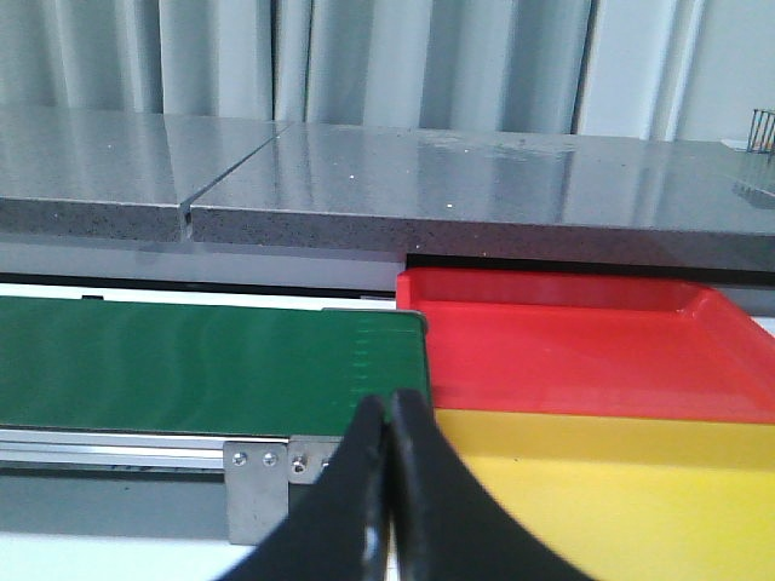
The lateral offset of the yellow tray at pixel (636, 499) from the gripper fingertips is 15.0 cm right.
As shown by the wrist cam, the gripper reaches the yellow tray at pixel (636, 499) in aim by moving down.
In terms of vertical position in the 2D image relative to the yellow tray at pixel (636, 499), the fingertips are further up.
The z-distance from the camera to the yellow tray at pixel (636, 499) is 36.8 cm.
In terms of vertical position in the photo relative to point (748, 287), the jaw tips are further down.
